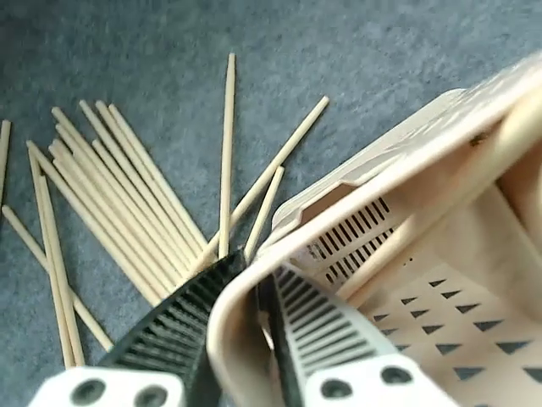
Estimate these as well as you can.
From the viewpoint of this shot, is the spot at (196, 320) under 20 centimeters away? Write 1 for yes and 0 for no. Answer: 1
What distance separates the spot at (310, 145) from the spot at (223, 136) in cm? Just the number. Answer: 5.3
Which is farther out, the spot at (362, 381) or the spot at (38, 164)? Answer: spot at (38, 164)
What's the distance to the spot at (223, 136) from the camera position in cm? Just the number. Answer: 23.7
